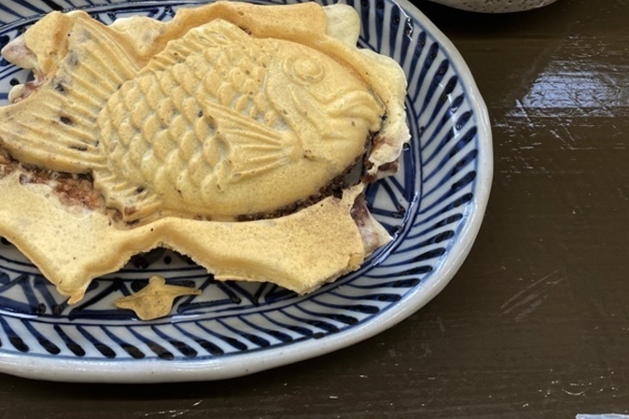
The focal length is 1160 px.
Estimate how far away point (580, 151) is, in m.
0.431
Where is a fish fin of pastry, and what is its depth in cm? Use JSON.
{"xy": [64, 104], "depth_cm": 40.6}
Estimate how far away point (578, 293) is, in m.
0.398
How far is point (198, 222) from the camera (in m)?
0.382
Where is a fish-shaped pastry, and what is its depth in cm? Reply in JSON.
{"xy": [187, 139], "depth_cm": 38.9}
